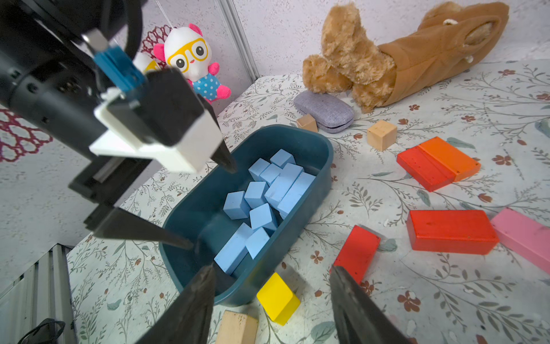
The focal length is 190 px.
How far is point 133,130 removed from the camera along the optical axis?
0.100m

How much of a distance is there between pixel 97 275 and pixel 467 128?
0.643 metres

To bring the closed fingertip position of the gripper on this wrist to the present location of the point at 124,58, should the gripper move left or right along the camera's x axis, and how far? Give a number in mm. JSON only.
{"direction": "left", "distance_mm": 70}

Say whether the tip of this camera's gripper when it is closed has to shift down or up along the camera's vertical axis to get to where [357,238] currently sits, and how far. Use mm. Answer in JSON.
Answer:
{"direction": "down", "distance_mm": 23}

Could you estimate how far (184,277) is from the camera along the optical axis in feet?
0.714

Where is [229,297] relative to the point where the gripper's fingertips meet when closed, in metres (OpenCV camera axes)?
(-0.042, 0.063, 0.086)

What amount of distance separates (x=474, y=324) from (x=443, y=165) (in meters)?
0.154

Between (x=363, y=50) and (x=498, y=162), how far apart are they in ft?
0.704

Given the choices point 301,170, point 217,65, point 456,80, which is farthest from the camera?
point 217,65

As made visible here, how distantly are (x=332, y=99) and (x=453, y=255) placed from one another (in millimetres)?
282

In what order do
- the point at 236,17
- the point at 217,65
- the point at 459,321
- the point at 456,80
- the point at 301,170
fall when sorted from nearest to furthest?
the point at 459,321, the point at 301,170, the point at 456,80, the point at 217,65, the point at 236,17

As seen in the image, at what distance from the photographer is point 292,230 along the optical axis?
9.07 inches

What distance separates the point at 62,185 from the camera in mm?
445

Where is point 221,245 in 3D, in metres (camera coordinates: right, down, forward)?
(-0.077, 0.108, 0.288)

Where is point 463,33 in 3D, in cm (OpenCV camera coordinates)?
(24.0, -15.9, 24.2)

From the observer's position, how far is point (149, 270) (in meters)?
0.312

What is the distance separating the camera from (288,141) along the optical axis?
1.076ft

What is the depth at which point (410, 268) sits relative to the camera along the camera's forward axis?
196 mm

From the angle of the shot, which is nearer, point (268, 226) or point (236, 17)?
point (268, 226)

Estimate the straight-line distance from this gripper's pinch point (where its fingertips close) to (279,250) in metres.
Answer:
0.128

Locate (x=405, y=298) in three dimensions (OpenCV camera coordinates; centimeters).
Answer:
(12.6, 11.5, 18.2)

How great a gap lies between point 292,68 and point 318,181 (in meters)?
0.526

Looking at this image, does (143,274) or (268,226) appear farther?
(143,274)

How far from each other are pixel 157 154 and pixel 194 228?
22.5cm

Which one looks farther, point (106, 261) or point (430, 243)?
point (106, 261)

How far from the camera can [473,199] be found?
21.6 cm

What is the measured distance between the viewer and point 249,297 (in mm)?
214
